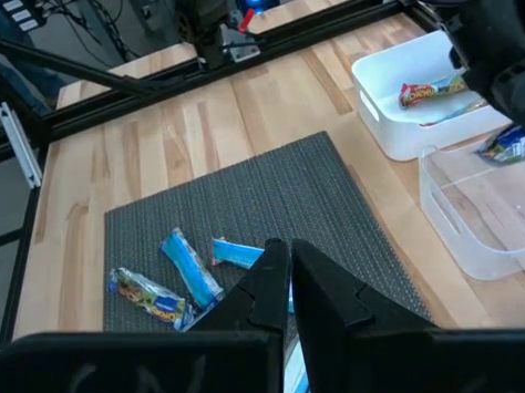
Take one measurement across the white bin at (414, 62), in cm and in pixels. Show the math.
True size ≈ 15.2 cm
Opposite edges: (407, 42), (445, 146)
Size in pixels = √((445 - 407)² + (146 - 42)²) = 111 px
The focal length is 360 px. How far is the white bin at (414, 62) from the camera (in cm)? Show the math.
Distance = focal length × true size / size in pixels = 360 × 15.2 / 111 = 49.3 cm
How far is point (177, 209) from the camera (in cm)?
51.7
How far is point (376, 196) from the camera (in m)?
0.453
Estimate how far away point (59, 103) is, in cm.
76.5
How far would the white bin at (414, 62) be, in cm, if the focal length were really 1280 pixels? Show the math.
Distance = focal length × true size / size in pixels = 1280 × 15.2 / 111 = 175.3 cm
